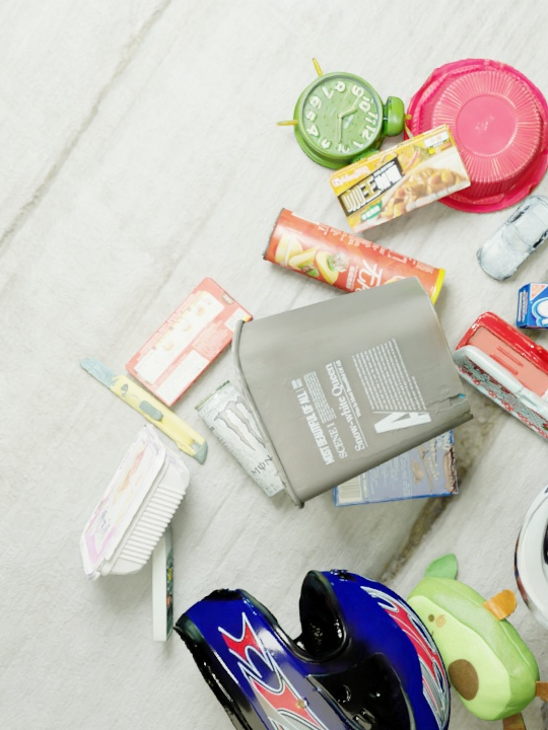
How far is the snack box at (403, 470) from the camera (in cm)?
117.2
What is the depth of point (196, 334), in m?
1.135
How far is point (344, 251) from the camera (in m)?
1.097
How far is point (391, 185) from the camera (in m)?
1.089
